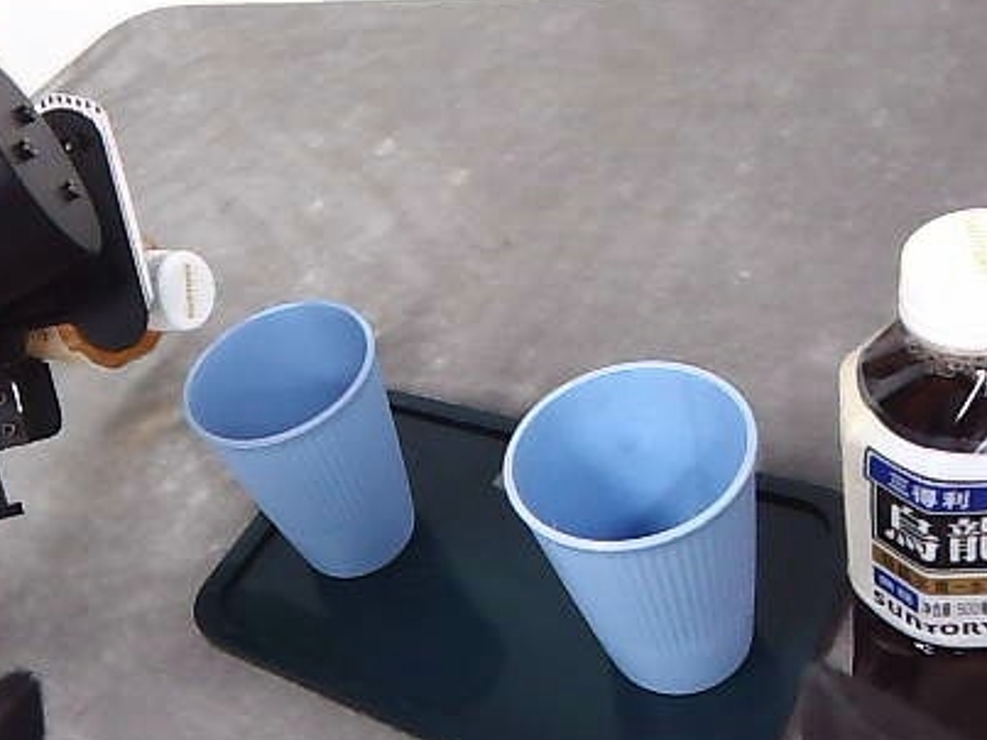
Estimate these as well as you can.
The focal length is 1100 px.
Should I tell a person facing the camera to turn to their right from the cup to find the bottle @ column 980, row 410?
=> no
Would the left-right distance between the cup and the bottle @ column 980, row 410 start shrinking if the cup rolled toward the left of the picture?
=> no
For the cup and the bottle @ column 980, row 410 to be equally far from the camera by moving only the cup, should the cup go away from the camera or toward the camera?
=> toward the camera
